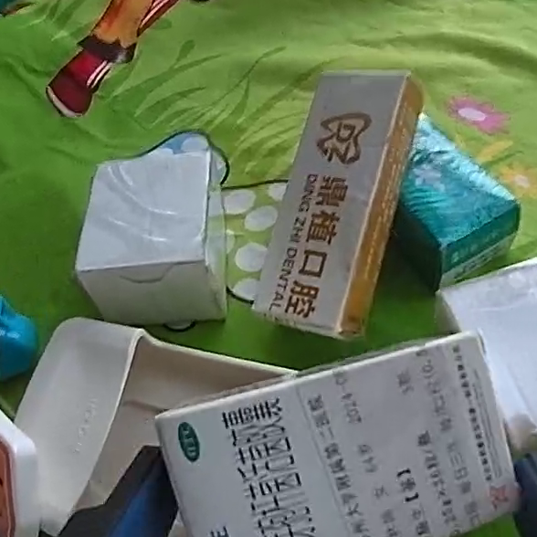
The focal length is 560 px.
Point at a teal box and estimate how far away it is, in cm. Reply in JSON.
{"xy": [457, 221], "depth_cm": 15.7}
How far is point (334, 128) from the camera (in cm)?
15.9
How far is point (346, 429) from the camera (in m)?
0.103
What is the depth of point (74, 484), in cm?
12.6
